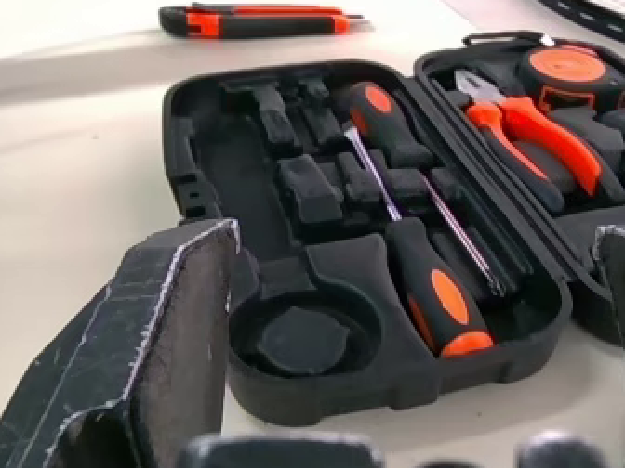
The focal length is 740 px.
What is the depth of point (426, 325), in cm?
28.1
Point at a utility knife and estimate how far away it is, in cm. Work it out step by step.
Position in the image: (257, 17)
Edges: (160, 21), (354, 24)
Size in the image = sqrt((354 - 160)^2 + (24 - 21)^2) = 194 px
Actual size: about 14.1 cm
Distance from the camera = focal length * actual size / size in the image = 740 * 14.1 / 194 = 53.8 cm
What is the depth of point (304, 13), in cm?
55.2
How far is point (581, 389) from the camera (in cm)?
28.6
